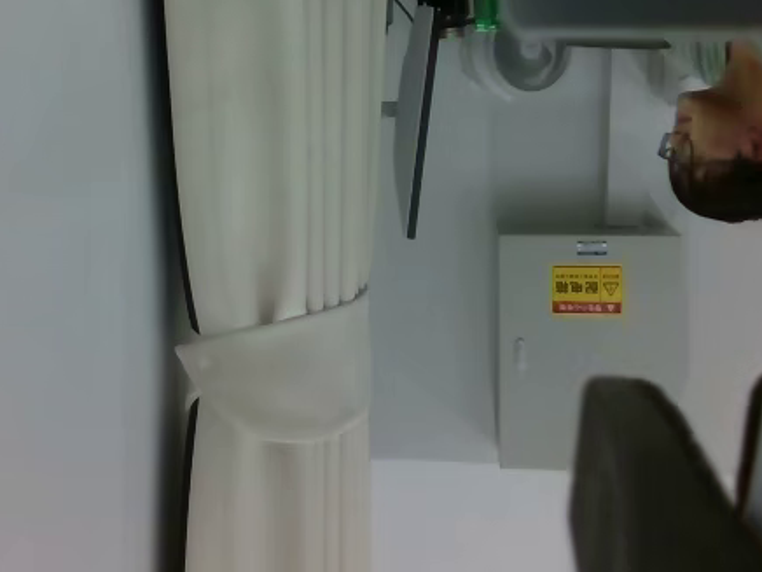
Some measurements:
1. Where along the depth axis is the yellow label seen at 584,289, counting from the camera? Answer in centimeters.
354.2 cm
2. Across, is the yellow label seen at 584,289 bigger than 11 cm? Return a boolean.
True
